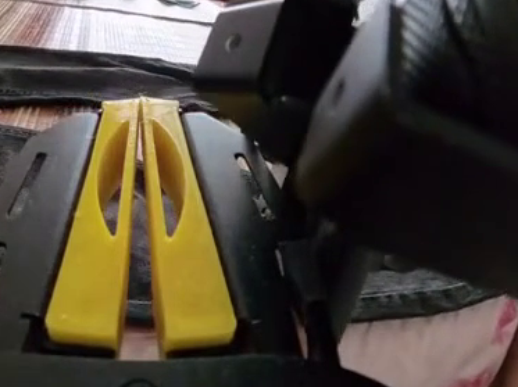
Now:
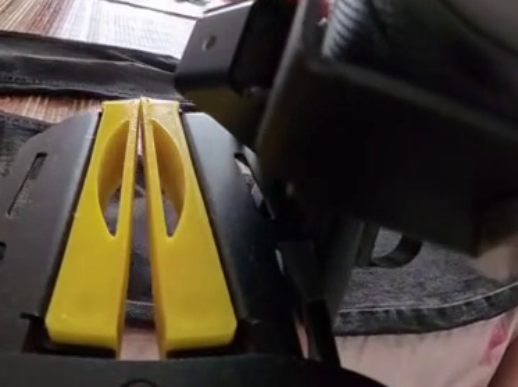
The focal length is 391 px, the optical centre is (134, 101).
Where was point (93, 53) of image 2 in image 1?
[83, 61]
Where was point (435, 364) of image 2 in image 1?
[444, 347]
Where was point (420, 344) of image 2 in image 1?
[427, 327]
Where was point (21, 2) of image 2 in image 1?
[10, 15]
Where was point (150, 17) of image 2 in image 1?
[140, 22]
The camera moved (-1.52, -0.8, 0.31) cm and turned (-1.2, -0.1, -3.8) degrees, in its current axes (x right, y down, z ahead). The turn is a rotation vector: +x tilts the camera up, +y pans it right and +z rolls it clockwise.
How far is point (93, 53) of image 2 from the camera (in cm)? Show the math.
Match in image 1: (83, 61)
Lens distortion: small
Without the rotation = (83, 61) rotated by (1.2, 0.1, 3.8) degrees = (87, 49)
Parallax in x = 87 - 93 = -6 px, too small to triangulate
Depth ≈ 83.1 cm
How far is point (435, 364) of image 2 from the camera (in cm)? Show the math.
Match in image 1: (444, 347)
Lens distortion: too large to triangulate
Depth ≈ 30.0 cm
